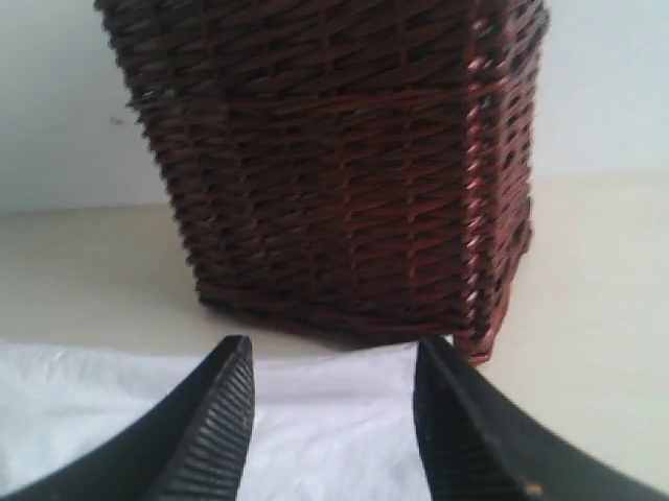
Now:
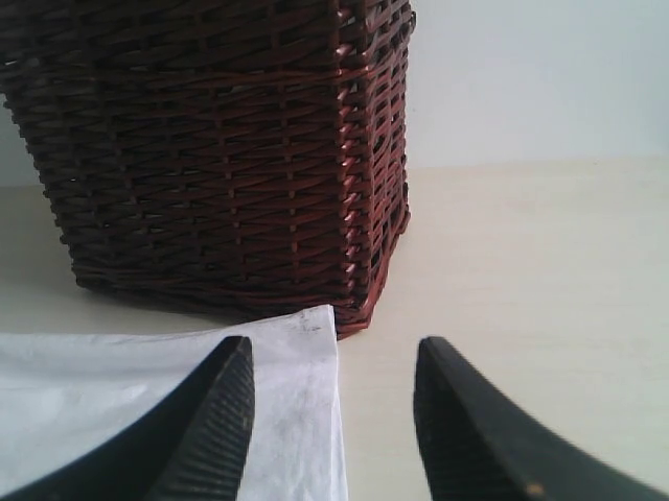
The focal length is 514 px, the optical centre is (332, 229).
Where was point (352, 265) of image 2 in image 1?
[474, 293]
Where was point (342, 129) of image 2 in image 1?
[470, 149]
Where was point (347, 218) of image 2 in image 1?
[471, 243]
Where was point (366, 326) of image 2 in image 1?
[487, 359]
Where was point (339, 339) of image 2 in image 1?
hidden
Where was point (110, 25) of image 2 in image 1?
[240, 55]
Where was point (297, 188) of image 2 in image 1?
[417, 212]
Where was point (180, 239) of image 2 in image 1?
[296, 262]
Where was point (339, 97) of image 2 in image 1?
[469, 114]
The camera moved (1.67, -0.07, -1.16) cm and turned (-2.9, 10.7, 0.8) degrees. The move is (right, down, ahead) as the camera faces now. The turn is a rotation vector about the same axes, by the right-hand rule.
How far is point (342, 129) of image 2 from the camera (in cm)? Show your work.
Match in image 1: (470, 149)
Lens distortion: small
With the camera's turn undone = (470, 149) rotated by (2.9, -10.7, -0.8) degrees = (370, 124)
Parallax in x = 370 - 342 = 28 px
Pixels from centre = 370 - 332 = 38 px
Depth = (focal length * move right - pixels from centre * move ahead) / parallax = (514 * 1.67 - 38 * (-1.16)) / 28 = (858.38 - (-44.08)) / 28 = 902.46 / 28 = 32.2 cm
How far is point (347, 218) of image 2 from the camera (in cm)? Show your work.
Match in image 1: (471, 243)
Lens distortion: small
With the camera's turn undone = (471, 243) rotated by (2.9, -10.7, -0.8) degrees = (372, 216)
Parallax in x = 372 - 347 = 25 px
Pixels from centre = 372 - 332 = 40 px
Depth = (focal length * move right - pixels from centre * move ahead) / parallax = (514 * 1.67 - 40 * (-1.16)) / 25 = (858.38 - (-46.4)) / 25 = 904.78 / 25 = 36.2 cm
